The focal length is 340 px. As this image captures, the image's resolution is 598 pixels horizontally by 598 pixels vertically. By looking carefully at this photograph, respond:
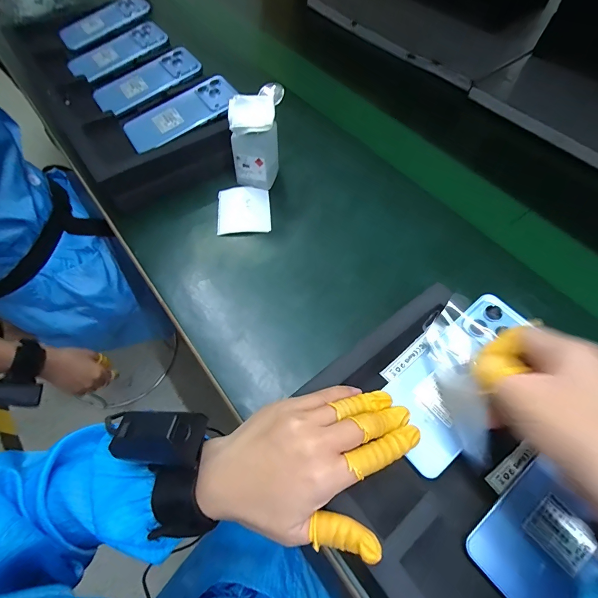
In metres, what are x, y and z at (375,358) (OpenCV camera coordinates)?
(0.070, 0.054, 0.310)

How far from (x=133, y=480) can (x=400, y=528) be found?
0.195 meters

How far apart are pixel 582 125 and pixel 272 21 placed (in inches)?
38.58

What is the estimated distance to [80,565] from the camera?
0.278 m

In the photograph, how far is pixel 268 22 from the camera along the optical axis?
112.3 centimetres

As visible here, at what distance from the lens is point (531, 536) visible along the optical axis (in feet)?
0.807

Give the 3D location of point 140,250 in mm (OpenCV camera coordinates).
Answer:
(-207, -63, 442)

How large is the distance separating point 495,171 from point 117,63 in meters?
0.760

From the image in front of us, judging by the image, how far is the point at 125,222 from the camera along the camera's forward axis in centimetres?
45.5

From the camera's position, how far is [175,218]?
1.492ft

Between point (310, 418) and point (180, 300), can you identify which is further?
point (180, 300)

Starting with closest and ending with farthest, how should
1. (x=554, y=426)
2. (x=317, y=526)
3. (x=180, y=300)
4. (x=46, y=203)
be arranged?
(x=554, y=426), (x=317, y=526), (x=180, y=300), (x=46, y=203)

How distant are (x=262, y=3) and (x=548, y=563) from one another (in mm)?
1424

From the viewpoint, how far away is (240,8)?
946mm

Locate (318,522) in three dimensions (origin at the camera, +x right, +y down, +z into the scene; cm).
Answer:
(1.4, 15.3, 23.2)

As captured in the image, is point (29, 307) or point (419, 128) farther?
point (419, 128)

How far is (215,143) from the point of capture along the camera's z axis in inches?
18.70

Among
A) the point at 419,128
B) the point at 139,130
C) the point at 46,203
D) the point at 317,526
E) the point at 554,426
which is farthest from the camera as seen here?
the point at 419,128

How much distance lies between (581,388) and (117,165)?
49.5cm

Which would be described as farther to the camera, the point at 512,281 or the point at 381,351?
the point at 512,281

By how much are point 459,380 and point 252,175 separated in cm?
36.1

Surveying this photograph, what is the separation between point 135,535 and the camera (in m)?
0.234

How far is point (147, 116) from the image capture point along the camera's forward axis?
0.473m
